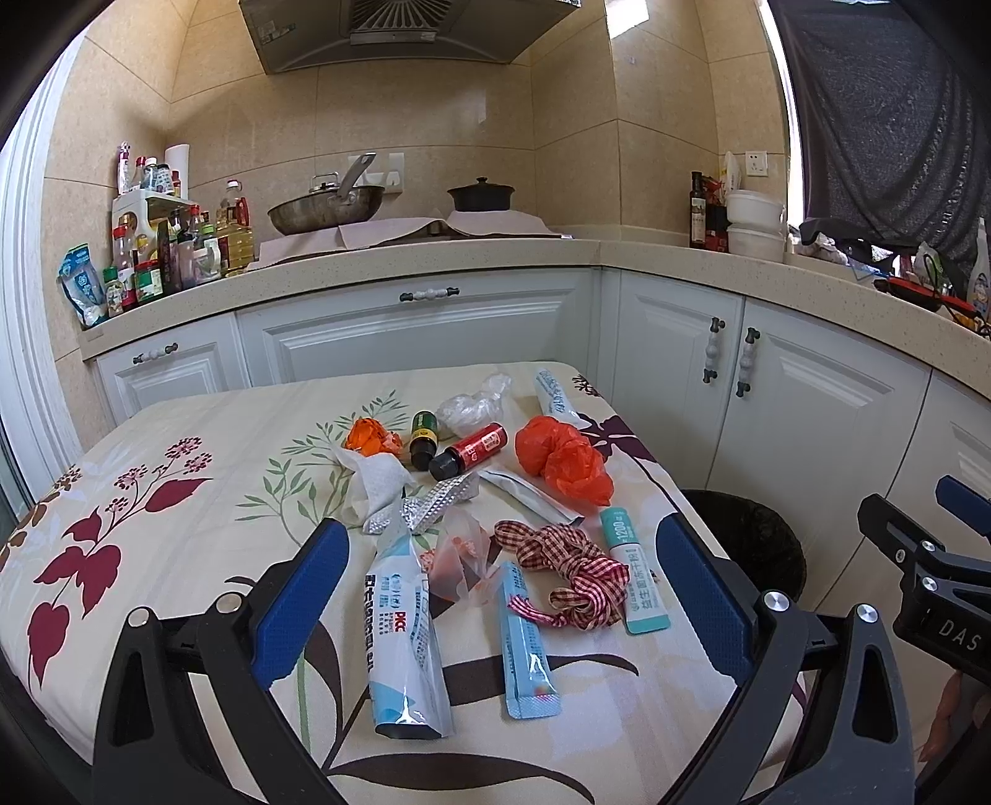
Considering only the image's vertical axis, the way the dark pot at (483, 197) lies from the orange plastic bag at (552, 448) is up.
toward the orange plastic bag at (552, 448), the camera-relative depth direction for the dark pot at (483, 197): closer
